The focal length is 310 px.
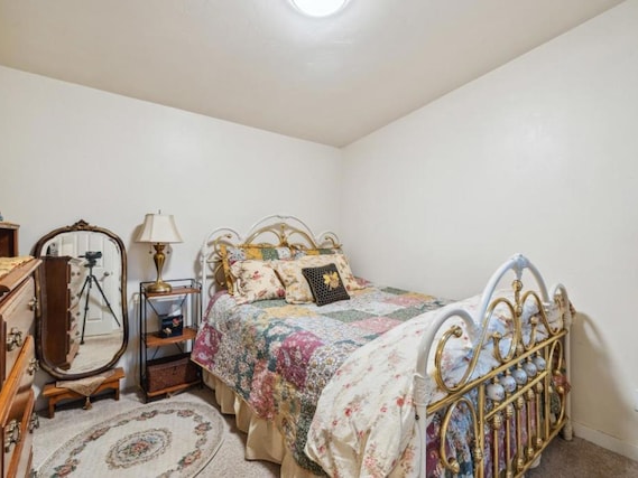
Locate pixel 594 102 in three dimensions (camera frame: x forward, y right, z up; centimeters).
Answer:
(185, 171, 85)

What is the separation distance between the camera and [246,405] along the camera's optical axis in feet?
6.73

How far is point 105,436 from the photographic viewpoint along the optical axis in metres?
2.05

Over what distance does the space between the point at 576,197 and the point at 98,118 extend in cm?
352

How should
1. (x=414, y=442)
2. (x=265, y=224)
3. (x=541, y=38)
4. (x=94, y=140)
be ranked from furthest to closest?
1. (x=265, y=224)
2. (x=94, y=140)
3. (x=541, y=38)
4. (x=414, y=442)

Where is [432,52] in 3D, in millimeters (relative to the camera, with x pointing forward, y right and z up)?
(2143, 792, 1304)

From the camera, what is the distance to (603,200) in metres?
1.82

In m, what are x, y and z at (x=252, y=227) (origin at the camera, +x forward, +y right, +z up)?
(3.17, -0.66, 0.11)

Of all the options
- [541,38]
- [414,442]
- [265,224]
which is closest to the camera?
[414,442]

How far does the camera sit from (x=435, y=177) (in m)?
2.78

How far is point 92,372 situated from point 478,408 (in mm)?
2710

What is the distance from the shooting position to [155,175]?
278 cm

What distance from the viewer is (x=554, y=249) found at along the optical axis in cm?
202

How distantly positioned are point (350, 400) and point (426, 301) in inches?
60.6

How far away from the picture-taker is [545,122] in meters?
2.07

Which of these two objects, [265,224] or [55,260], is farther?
[265,224]

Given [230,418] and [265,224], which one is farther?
[265,224]

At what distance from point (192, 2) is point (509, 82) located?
2.18 metres

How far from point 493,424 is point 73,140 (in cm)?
325

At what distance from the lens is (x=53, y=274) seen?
238 cm

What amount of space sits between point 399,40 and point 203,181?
2.04m

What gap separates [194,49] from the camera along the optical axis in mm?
2120
